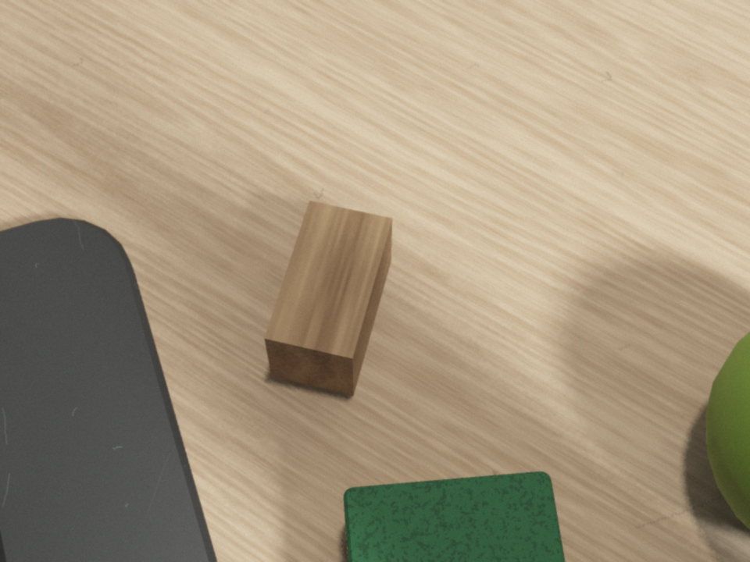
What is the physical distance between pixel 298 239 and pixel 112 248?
62mm

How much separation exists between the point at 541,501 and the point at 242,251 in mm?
131

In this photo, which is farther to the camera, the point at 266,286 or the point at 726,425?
the point at 266,286

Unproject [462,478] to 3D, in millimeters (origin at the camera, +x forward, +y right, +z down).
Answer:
(315, 23, 53)

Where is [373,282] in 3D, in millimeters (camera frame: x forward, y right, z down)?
(345, 0, 1)

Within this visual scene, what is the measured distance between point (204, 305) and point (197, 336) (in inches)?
0.43

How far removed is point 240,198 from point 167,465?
0.324 ft

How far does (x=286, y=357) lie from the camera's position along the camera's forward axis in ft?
1.128

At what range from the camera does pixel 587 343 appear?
365 mm

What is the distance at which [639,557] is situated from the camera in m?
0.333

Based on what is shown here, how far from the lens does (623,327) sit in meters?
0.368

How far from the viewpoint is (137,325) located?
35.6cm

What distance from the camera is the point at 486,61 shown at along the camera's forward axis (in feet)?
1.374

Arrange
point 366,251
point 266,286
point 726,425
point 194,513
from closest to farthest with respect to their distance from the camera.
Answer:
point 726,425 → point 194,513 → point 366,251 → point 266,286

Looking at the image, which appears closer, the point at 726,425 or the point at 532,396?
the point at 726,425

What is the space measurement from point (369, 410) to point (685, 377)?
9.8cm

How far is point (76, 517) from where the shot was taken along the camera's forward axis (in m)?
0.328

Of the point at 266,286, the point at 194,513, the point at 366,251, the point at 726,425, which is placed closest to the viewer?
the point at 726,425

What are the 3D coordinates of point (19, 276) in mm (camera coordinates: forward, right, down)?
(364, -111, -1)

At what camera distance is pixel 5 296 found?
361 millimetres

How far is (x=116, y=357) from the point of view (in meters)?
0.351

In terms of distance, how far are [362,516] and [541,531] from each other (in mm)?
47
